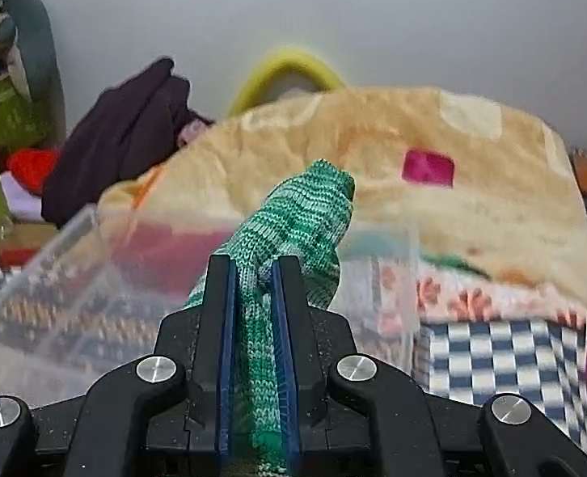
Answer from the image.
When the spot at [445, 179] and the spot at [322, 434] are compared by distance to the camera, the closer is the spot at [322, 434].
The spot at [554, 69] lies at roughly 56.4 inches from the camera.
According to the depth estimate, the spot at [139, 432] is 2.7 inches from the camera.
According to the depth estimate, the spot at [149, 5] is 60.3 inches from the camera.
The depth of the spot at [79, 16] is 62.4 inches.
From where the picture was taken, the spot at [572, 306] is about 13.4 inches away.
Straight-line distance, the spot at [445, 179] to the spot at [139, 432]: 29.1 inches.
